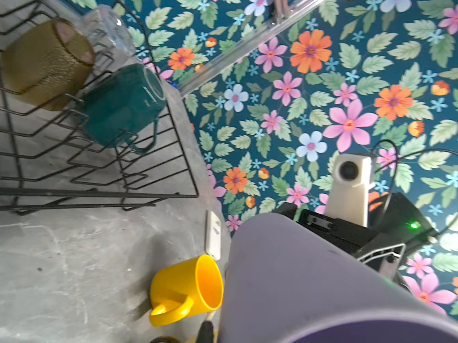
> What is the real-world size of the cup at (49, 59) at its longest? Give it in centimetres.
10.3 cm.
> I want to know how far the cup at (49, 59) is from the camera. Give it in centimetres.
24.6 cm.
